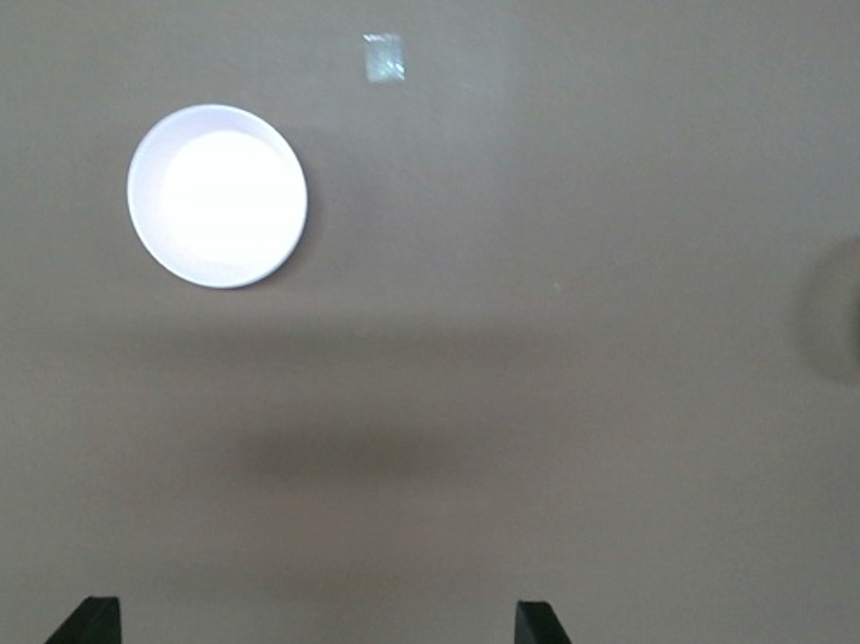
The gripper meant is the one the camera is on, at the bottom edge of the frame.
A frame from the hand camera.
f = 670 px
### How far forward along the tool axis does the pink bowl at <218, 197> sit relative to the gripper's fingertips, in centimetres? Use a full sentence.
The approach-axis offset between the TCP and the pink bowl at <218, 197> is 33.7 centimetres.

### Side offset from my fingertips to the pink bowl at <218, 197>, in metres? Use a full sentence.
The off-center distance of the pink bowl at <218, 197> from the gripper centerline is 0.096 metres left.

